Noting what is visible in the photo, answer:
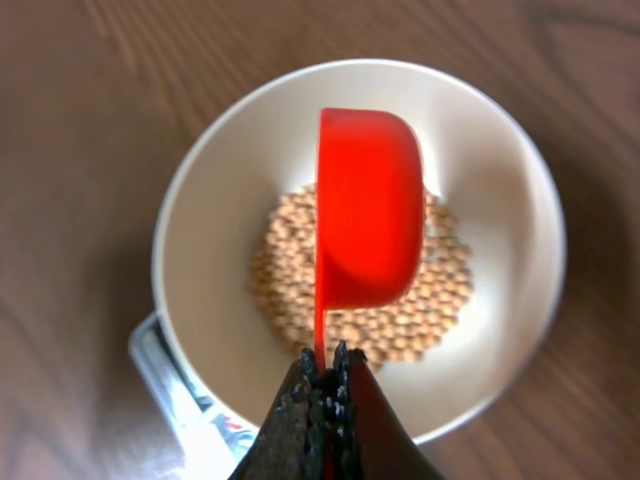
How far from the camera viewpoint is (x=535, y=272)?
164 millimetres

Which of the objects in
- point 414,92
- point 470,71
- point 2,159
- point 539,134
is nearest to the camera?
point 414,92

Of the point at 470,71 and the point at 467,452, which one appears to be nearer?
the point at 467,452

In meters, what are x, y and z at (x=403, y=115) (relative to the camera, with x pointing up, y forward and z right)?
(0.061, 0.212, 0.041)

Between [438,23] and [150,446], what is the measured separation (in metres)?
0.352

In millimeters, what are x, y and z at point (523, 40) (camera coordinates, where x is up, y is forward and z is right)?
(137, 297, 140)

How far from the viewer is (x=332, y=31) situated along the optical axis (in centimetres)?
33.6

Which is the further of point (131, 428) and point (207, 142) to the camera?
point (131, 428)

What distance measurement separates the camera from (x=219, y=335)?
0.204 meters

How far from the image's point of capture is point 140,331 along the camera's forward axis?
0.280 meters

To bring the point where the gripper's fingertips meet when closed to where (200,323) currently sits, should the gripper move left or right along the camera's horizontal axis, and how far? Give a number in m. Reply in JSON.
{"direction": "left", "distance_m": 0.054}

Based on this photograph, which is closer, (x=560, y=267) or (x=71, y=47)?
(x=560, y=267)

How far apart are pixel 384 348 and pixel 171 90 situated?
274 millimetres

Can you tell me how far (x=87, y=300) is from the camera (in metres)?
0.313

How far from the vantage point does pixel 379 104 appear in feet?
0.699

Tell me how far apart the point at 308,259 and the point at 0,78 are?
38.6 centimetres

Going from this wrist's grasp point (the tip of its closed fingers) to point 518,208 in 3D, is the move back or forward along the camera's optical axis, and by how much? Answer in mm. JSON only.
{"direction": "forward", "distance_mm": 86}

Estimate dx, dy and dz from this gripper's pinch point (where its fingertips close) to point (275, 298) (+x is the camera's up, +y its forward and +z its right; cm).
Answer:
(0.3, 14.0, -2.3)

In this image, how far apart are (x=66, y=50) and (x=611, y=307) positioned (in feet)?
1.579

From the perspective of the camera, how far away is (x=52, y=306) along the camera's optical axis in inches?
12.56

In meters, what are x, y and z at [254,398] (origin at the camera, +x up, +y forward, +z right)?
(-0.065, 0.179, -0.027)

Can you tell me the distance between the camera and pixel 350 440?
0.205 feet

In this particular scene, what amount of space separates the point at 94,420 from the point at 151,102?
246 mm

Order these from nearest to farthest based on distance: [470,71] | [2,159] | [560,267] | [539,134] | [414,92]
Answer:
[560,267] < [414,92] < [539,134] < [470,71] < [2,159]

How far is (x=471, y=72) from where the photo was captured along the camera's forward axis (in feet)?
0.980

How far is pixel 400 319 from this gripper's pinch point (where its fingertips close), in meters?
0.131

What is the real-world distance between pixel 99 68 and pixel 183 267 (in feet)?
0.913
